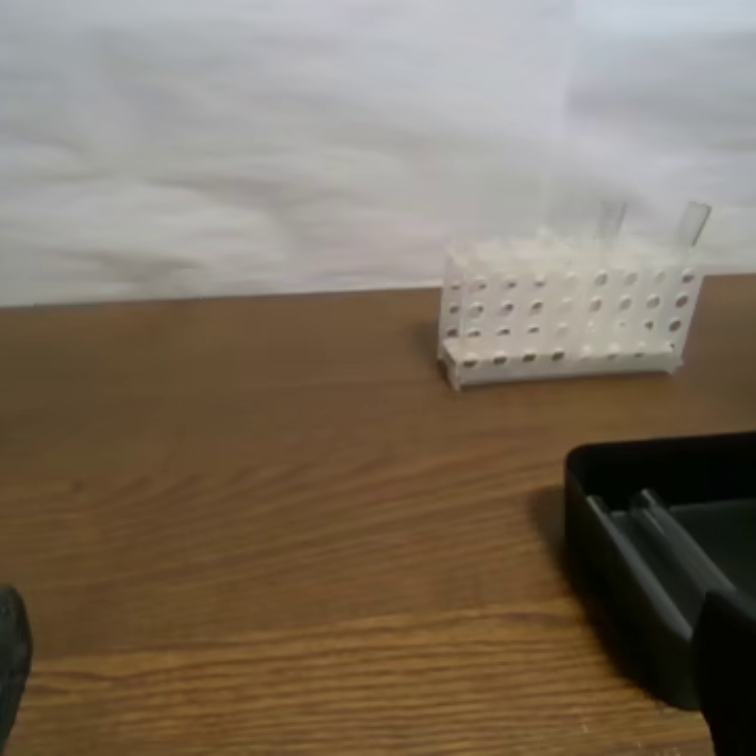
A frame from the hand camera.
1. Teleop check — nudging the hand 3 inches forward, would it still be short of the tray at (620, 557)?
Yes.
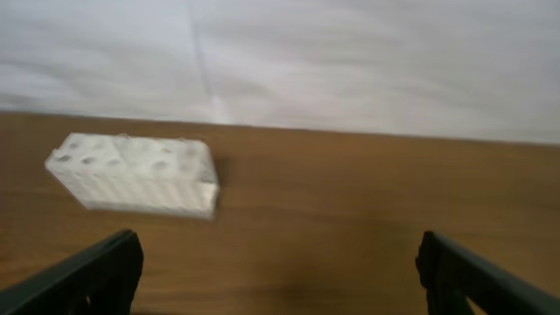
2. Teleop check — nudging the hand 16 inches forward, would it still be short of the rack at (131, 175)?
No.
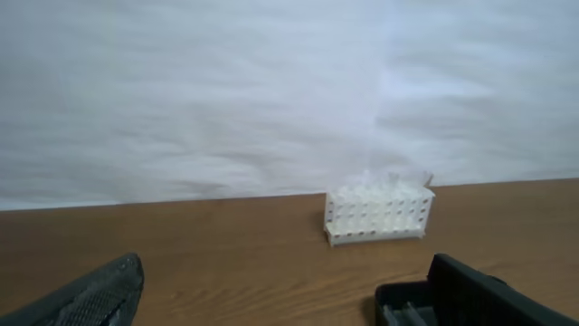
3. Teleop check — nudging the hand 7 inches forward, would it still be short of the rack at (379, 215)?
Yes.
